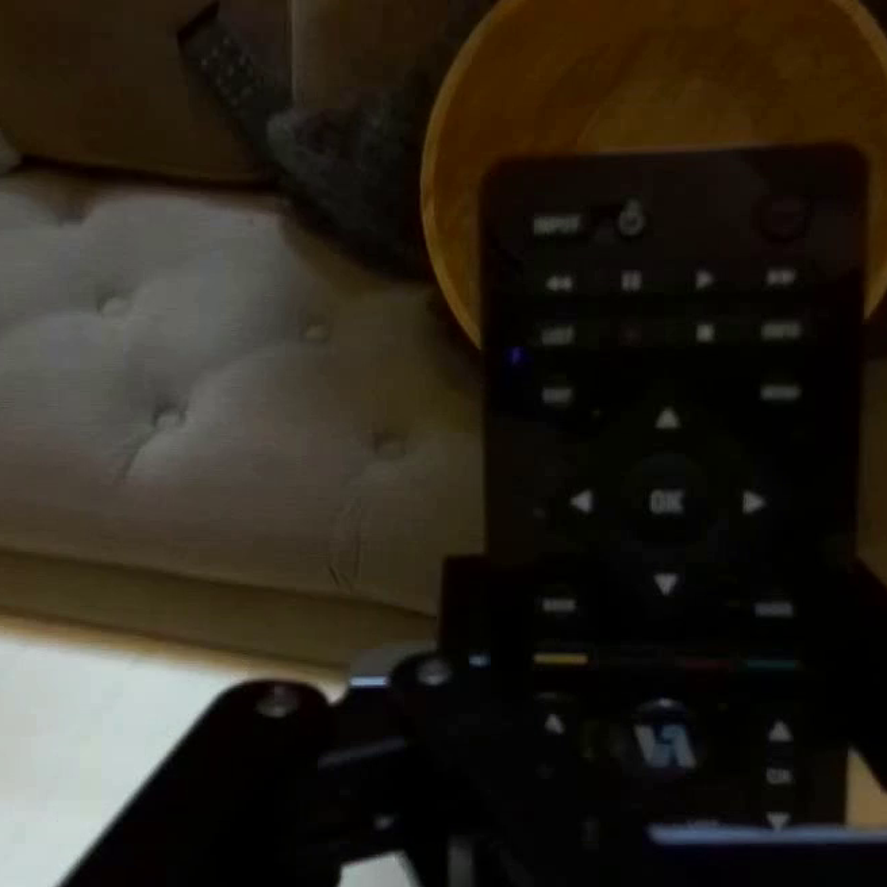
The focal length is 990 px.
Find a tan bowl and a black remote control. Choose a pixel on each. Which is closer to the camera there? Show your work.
Tan bowl: pixel (586, 76), depth: about 63.3 cm
Black remote control: pixel (669, 258), depth: about 14.6 cm
Comparison: 14.6 < 63.3
Answer: black remote control
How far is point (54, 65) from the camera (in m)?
0.803
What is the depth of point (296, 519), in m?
0.639
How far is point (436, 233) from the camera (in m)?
0.609
